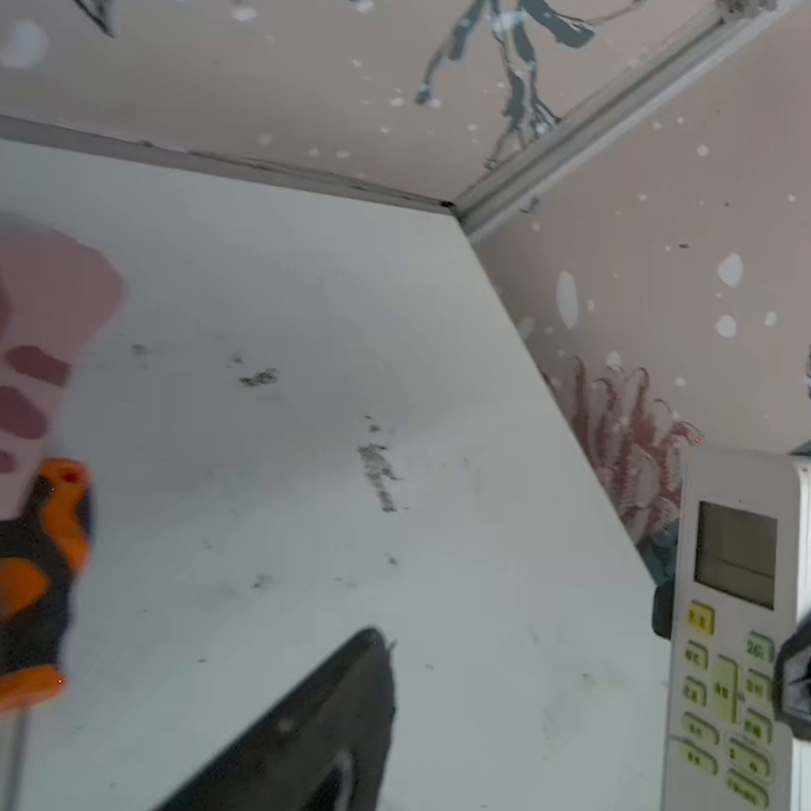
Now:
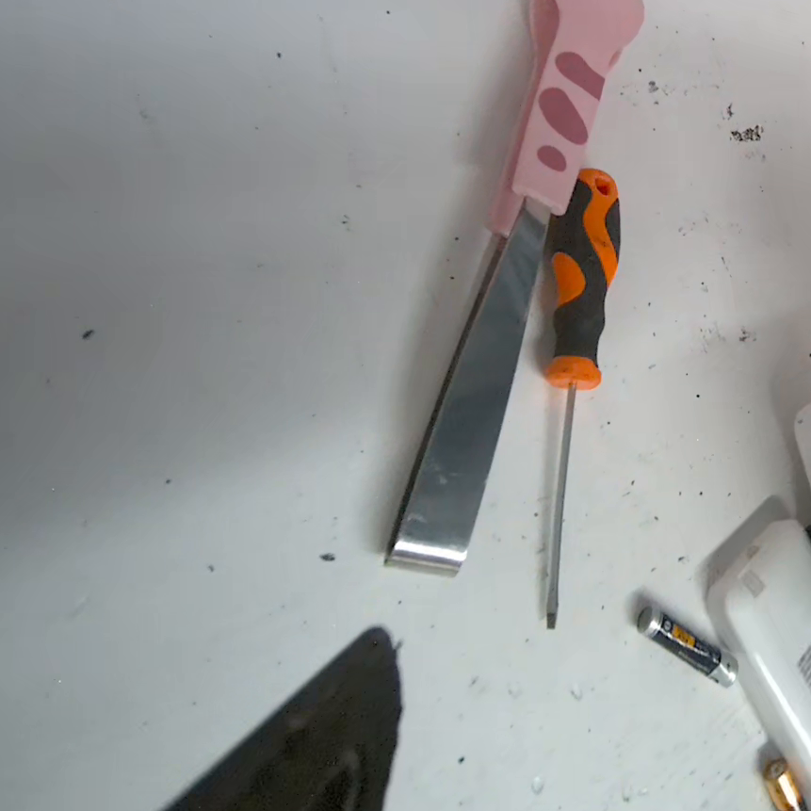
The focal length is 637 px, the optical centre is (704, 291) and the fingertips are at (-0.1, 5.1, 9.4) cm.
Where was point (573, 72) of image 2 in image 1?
[28, 366]
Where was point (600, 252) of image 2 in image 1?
[64, 546]
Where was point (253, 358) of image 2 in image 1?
out of view
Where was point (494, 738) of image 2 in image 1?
out of view
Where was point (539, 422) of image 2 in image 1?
out of view
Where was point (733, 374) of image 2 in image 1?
[245, 625]
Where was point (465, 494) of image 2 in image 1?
out of view
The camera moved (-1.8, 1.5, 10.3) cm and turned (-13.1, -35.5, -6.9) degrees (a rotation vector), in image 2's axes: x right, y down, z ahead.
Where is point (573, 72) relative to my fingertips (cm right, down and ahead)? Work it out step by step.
In image 1: (28, 366)
Lens distortion: small, but non-square pixels can throw off triangulation
Estimated depth: about 24.7 cm
Right of the camera: about -5.1 cm
Down from the camera: about -7.9 cm
From the fingertips = (right, down, depth) - fingertips = (-5.1, -7.9, 24.7) - (-0.1, 5.1, 9.4) = (-5.0, -13.0, 15.3) cm
Is that point where the fingertips would close? no
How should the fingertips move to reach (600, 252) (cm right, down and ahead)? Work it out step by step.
In image 1: (64, 546)
Lens distortion: small, but non-square pixels can throw off triangulation
Estimated depth: about 23.5 cm
Right of the camera: about -3.9 cm
Down from the camera: about -1.3 cm
From the fingertips = (right, down, depth) - fingertips = (-3.9, -1.3, 23.5) - (-0.1, 5.1, 9.4) = (-3.8, -6.4, 14.1) cm
Is that point where the fingertips would close? no
